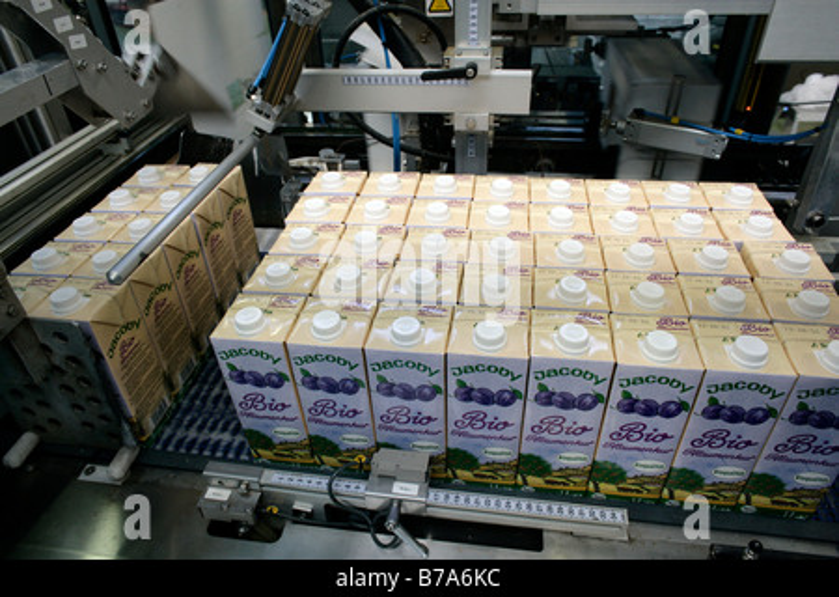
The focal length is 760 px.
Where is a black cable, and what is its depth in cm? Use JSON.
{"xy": [360, 512], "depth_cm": 84.4}
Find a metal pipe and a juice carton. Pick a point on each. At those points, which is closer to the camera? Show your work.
Metal pipe: pixel (179, 213), depth ≈ 92.7 cm
Juice carton: pixel (729, 409), depth ≈ 74.9 cm
Depths: 74.9 < 92.7
Closer to the camera: juice carton
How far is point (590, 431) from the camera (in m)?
0.794
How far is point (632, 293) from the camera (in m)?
0.816
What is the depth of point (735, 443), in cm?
77.6
